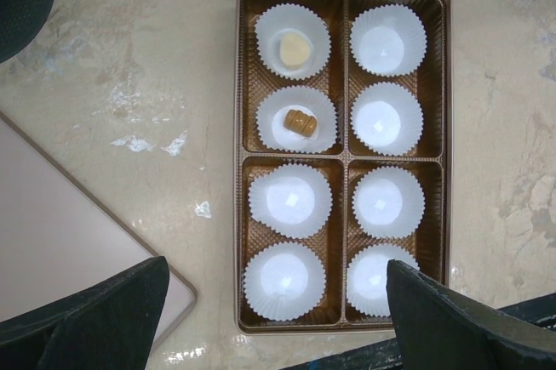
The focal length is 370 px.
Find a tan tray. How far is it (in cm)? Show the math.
Position in the image: (346, 162)
Edges: (235, 167), (449, 167)
Apparent span = 449 − 235 = 214 px
Real span ≈ 20.0 cm
Distance = focal length × real span / apparent span = 370 × 20.0 / 214 = 34.6 cm
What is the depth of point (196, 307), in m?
0.37
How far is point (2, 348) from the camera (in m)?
0.06
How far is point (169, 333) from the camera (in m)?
0.37
